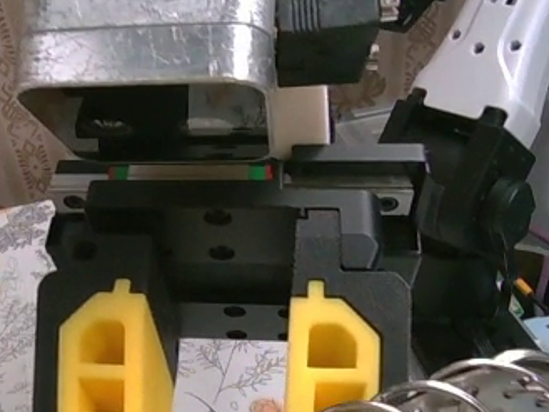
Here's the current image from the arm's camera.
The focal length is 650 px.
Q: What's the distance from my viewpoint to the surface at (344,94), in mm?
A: ~716 mm
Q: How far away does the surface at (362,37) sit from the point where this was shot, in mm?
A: ~113 mm
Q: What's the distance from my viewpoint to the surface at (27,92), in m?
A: ~0.102 m
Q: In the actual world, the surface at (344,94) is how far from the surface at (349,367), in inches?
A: ~23.4 in
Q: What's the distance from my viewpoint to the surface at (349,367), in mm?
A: ~144 mm
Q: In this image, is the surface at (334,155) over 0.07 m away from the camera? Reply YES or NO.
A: YES
